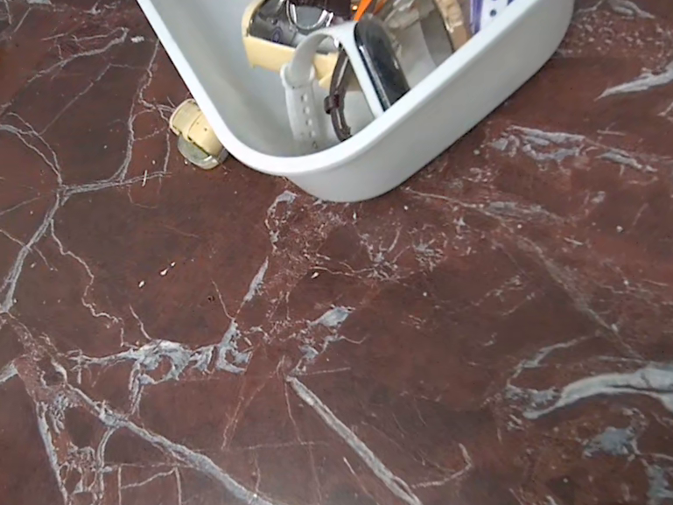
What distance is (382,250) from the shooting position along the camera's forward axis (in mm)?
268

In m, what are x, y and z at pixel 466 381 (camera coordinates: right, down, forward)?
(0.048, 0.046, 0.240)

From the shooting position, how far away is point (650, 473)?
0.212 m

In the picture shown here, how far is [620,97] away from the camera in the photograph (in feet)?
0.824

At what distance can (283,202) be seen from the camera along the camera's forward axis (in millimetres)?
294

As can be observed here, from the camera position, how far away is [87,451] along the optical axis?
0.964 ft

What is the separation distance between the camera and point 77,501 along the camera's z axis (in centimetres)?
28.8

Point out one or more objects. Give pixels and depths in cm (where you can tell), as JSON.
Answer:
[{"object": "beige watch", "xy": [197, 136]}, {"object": "shallow white tub", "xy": [344, 177], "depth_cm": 23.2}]

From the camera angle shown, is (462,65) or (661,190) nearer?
(462,65)

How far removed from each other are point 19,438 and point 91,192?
13.9 centimetres

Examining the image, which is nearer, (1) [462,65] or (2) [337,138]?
(1) [462,65]

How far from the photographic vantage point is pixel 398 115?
208mm

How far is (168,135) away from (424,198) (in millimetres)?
160

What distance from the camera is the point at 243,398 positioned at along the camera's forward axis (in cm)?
27.1

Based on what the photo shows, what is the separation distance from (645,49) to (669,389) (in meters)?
0.124

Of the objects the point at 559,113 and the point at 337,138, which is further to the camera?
the point at 337,138

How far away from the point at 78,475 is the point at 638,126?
29.6 cm

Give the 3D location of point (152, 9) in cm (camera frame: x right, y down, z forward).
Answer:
(-9.0, -10.9, 27.2)
